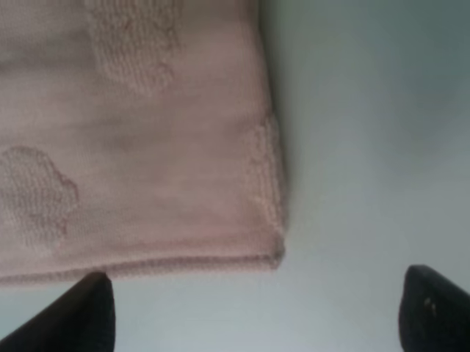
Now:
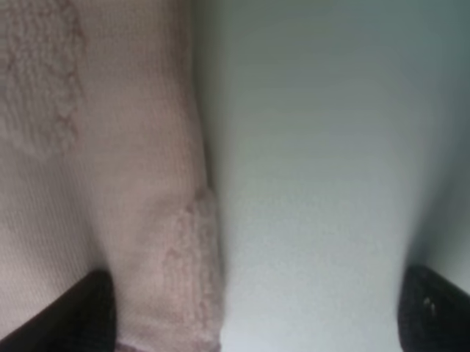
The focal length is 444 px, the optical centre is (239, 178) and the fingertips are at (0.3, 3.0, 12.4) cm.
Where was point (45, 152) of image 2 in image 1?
[151, 90]
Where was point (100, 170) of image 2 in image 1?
[192, 100]
